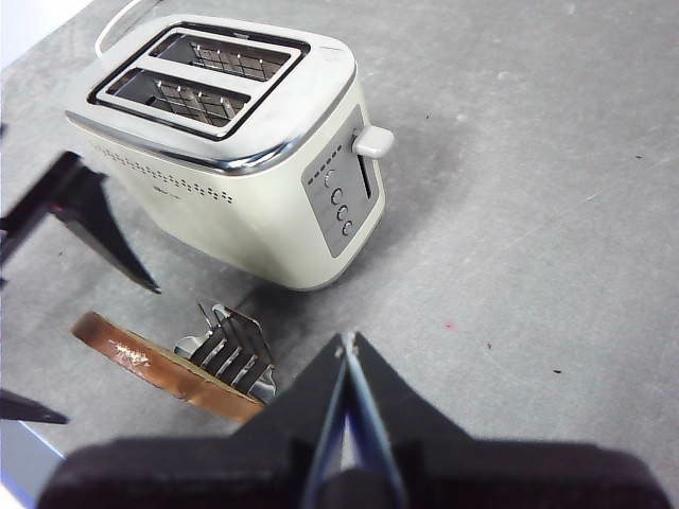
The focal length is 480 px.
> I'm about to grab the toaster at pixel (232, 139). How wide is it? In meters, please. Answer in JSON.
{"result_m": 0.287}
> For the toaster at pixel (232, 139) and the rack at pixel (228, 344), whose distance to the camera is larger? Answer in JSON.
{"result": "rack"}
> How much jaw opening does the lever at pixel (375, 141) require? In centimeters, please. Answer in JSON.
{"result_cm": 2.8}
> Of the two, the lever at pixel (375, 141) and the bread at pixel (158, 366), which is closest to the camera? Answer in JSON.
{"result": "bread"}
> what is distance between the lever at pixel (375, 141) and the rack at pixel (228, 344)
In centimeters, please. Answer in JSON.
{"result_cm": 22.3}
